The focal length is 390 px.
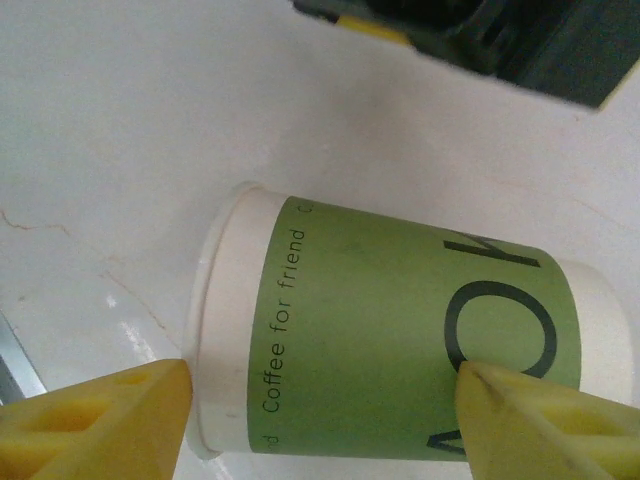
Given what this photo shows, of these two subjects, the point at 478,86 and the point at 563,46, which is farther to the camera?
the point at 478,86

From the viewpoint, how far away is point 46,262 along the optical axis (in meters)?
0.180

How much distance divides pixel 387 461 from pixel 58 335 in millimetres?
155

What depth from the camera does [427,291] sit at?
98 millimetres

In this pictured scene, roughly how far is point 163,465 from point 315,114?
16.3 cm

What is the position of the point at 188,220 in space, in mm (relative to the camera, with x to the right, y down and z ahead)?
(-61, -9, 185)

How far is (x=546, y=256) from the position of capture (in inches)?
4.60

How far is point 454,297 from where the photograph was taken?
0.099m

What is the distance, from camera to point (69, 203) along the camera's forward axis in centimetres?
18.5

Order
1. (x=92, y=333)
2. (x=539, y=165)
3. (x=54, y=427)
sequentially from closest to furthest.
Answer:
(x=54, y=427), (x=92, y=333), (x=539, y=165)

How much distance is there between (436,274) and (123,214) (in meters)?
0.150

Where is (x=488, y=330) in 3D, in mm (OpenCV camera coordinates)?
(42, 23, 97)

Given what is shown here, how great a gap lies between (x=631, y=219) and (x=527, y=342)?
5.64 inches

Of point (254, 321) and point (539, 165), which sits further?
point (539, 165)

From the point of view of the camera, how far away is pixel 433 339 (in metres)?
0.095

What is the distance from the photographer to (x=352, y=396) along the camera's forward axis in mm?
94

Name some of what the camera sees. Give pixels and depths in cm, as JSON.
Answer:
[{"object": "takeout coffee", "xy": [400, 320], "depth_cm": 9.5}]

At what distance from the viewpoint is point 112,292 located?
0.178 metres
